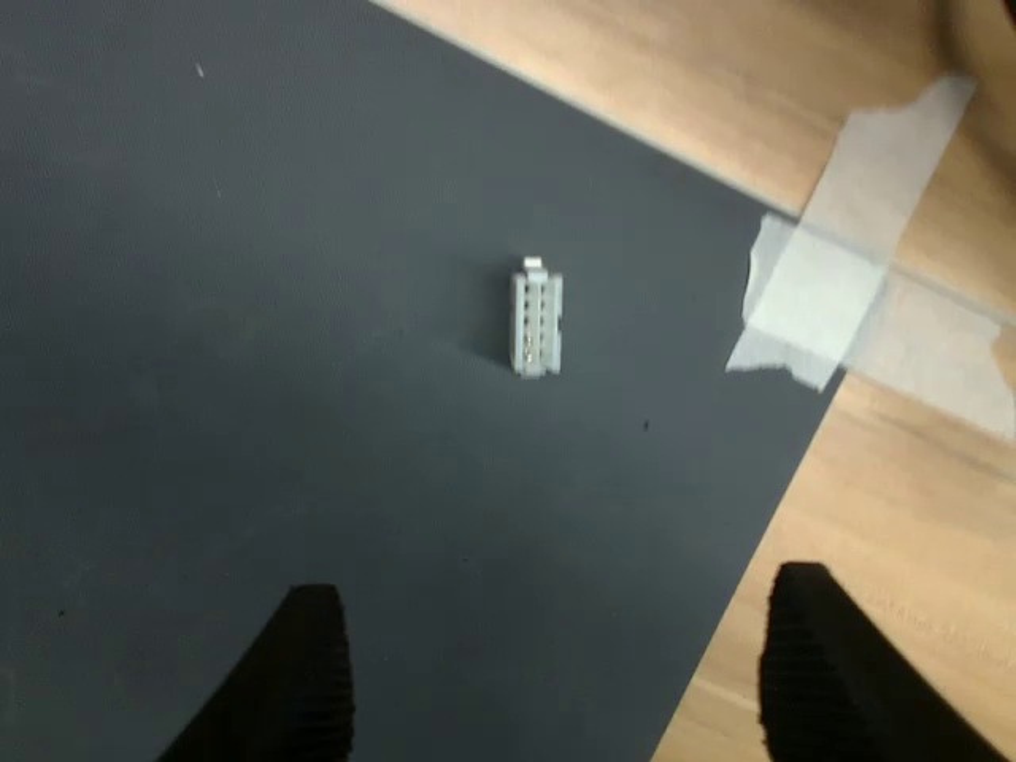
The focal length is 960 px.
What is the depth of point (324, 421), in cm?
26.2
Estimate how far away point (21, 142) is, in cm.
24.2
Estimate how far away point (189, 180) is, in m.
0.249
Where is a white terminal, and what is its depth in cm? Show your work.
Pixel: (537, 319)
Opposite edges: (511, 316), (561, 316)
Apparent size = 561 - 511 = 50 px
True size ≈ 1.3 cm
Depth = focal length * true size / apparent size = 960 * 1.3 / 50 = 25.0 cm
